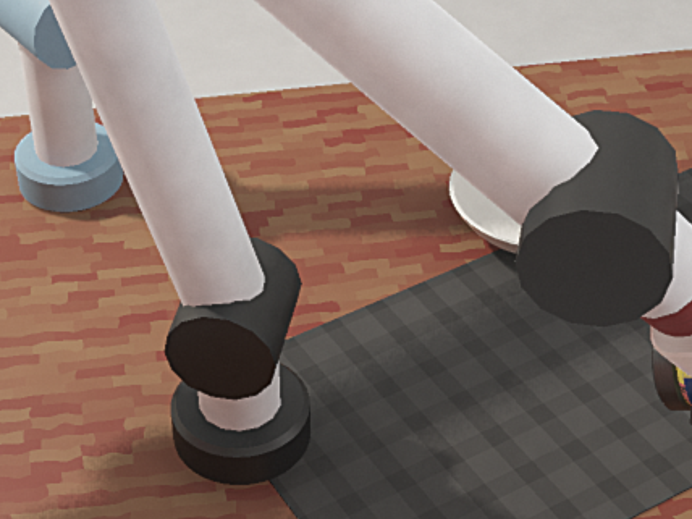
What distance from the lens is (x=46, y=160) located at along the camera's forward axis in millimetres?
1239

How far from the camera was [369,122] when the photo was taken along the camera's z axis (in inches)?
52.69

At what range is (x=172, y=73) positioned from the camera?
87.5 cm

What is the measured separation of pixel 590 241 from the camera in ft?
2.366

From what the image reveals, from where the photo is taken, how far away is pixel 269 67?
2831 millimetres

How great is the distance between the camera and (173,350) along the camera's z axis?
0.974 metres

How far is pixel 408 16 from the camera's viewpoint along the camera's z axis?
73.3 centimetres

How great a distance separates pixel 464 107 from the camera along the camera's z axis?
73.2 centimetres

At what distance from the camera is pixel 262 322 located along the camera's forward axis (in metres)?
0.961
